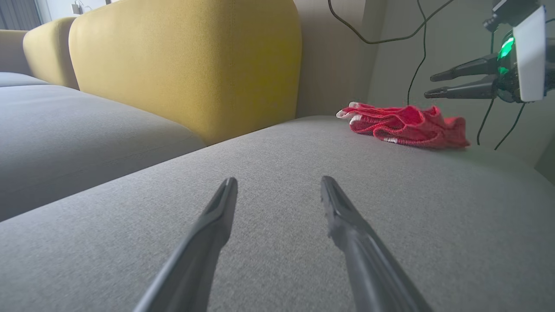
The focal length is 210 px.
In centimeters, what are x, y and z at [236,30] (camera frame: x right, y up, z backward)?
(-8.9, 28.6, -44.3)

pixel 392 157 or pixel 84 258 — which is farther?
pixel 392 157

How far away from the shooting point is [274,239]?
13.7 cm

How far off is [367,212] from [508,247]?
0.10m

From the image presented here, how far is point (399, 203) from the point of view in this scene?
18.2 cm

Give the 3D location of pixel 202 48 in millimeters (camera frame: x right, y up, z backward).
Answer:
(-165, 255, -455)

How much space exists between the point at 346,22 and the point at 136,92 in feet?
2.19

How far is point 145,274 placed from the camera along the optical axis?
111mm

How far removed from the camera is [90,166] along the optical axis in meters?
0.33

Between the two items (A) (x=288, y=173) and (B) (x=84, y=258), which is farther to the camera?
(A) (x=288, y=173)

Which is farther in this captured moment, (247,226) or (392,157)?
(392,157)

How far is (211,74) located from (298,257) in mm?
456

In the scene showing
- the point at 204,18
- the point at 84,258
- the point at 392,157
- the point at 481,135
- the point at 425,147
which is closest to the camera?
the point at 84,258

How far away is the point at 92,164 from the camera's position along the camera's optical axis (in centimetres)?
32.8

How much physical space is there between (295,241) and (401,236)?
0.07m

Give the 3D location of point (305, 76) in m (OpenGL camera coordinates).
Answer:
(0.085, 0.282, -0.670)

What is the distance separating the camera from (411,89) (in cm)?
70.7

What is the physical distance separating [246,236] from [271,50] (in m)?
0.51

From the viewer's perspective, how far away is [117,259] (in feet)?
0.39

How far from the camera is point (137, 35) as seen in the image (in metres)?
0.58

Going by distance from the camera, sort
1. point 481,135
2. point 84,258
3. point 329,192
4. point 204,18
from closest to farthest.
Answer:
point 329,192
point 84,258
point 204,18
point 481,135

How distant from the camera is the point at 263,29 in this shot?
490 millimetres

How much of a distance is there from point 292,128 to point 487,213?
11.84 inches
